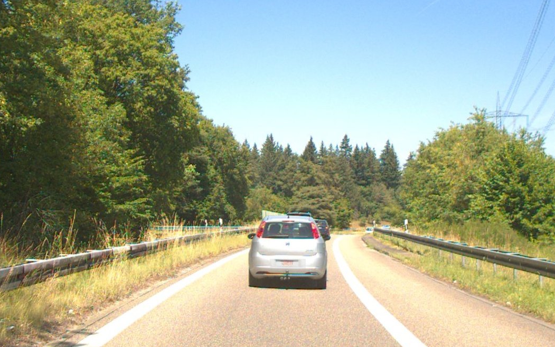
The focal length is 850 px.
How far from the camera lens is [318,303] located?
15.0 metres

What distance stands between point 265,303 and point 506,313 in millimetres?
4009

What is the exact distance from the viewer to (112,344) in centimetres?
967

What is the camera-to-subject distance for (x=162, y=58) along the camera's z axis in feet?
133

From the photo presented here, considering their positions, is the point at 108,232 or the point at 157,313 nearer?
the point at 157,313

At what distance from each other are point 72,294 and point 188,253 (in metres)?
12.7

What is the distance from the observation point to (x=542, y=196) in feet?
178

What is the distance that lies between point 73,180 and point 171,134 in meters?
11.8

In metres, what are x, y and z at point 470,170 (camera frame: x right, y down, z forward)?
(13.71, -0.17, 61.46)

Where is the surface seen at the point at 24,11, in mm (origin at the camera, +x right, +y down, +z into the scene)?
(-7606, -4647, 25527)

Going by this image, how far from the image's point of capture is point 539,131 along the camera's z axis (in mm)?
69115

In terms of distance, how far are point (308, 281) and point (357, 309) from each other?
350 cm

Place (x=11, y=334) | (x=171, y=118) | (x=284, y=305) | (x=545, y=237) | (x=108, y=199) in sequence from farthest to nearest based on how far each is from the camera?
1. (x=545, y=237)
2. (x=171, y=118)
3. (x=108, y=199)
4. (x=284, y=305)
5. (x=11, y=334)

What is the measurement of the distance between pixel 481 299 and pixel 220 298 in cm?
512

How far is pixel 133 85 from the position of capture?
39.5 meters

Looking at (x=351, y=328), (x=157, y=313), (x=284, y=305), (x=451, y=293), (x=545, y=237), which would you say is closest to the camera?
(x=351, y=328)

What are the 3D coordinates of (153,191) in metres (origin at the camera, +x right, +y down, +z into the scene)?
(-6.21, 0.88, 42.63)

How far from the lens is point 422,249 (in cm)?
3327

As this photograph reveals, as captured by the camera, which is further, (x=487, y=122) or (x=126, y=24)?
(x=487, y=122)

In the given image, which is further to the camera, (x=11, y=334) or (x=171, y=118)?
(x=171, y=118)

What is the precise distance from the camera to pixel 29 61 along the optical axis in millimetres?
25348

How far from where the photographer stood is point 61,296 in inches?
486

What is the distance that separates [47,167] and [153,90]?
12.7m
